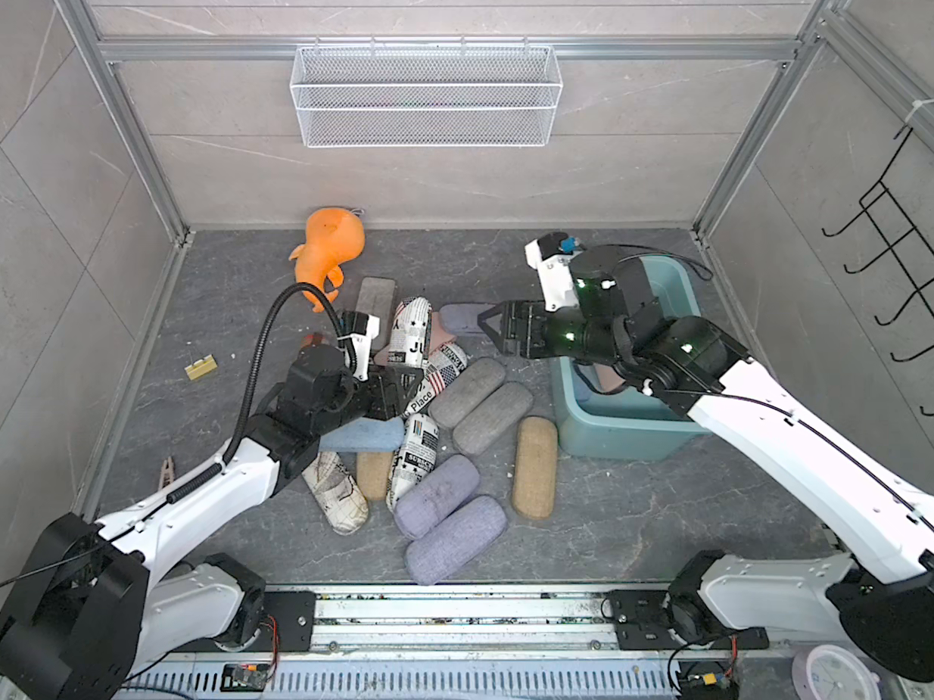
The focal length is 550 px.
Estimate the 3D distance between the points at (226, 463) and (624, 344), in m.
0.407
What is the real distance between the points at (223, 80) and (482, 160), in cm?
51.6
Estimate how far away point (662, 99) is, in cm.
103.5
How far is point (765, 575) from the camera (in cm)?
57.2
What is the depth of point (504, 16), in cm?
91.2
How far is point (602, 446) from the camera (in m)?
0.912
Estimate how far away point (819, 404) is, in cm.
93.8
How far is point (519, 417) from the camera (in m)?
0.923
